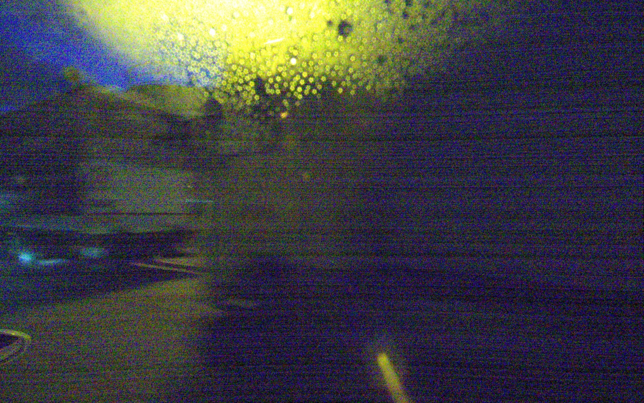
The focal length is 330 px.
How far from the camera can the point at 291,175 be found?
370 cm

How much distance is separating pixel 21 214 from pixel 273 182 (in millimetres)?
7459

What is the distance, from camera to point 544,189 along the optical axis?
2456 millimetres

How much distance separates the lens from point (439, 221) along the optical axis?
9.04 ft

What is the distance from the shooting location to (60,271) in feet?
26.3

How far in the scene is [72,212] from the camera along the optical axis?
644 centimetres

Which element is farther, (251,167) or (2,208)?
(2,208)

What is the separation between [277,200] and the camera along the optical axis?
3845 mm

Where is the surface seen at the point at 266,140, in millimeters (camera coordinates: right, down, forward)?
(-666, -772, 3926)

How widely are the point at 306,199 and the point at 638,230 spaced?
8.75 feet

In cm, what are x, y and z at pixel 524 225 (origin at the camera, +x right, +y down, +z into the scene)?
(146, 12, 238)

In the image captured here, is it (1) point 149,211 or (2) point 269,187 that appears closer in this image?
(2) point 269,187

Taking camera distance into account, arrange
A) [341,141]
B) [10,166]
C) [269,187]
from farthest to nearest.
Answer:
[10,166]
[269,187]
[341,141]

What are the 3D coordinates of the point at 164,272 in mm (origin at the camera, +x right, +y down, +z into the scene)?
(-3857, 1534, 8054)

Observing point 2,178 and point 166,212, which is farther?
point 2,178

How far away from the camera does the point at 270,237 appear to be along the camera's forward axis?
3.92 meters

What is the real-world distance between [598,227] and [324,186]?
2.24 m

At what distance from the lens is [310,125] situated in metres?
3.60

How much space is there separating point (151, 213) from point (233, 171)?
399 cm

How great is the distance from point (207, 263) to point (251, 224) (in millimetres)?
1031

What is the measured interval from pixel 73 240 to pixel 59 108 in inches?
118

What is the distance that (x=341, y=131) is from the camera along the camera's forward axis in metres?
3.35

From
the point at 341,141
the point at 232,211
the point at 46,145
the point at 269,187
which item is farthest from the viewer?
the point at 46,145
